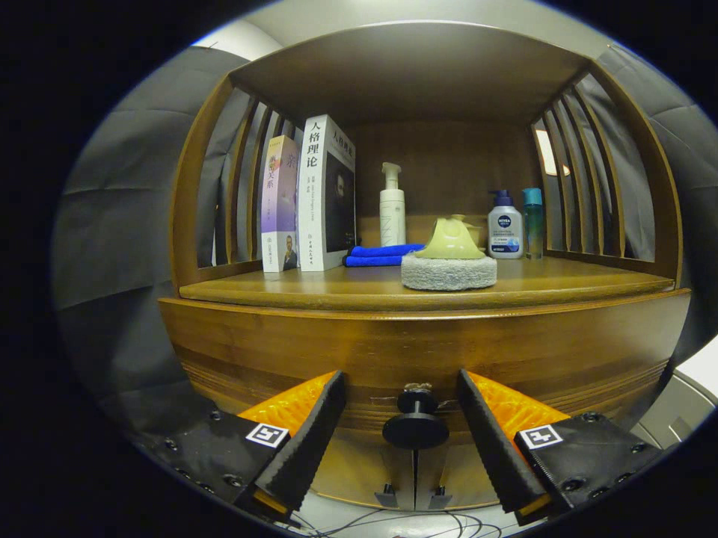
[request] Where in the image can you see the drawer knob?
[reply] column 416, row 422
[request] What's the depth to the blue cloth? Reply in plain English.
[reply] About 345 millimeters from the camera.
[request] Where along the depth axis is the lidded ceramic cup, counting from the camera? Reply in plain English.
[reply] I can't tell, because I don't see any lidded ceramic cup.
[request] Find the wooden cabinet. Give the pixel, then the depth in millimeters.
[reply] column 419, row 351, 133 millimeters
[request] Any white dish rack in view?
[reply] No.
